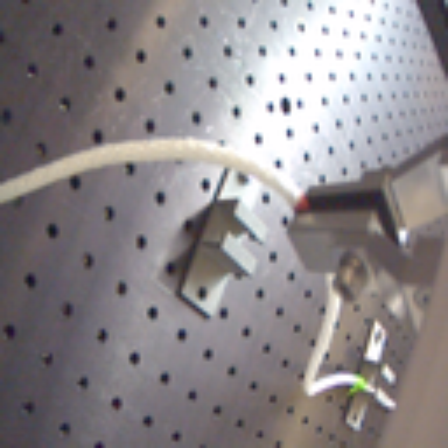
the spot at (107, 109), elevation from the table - 0.0 inches.
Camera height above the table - 8.4 inches.
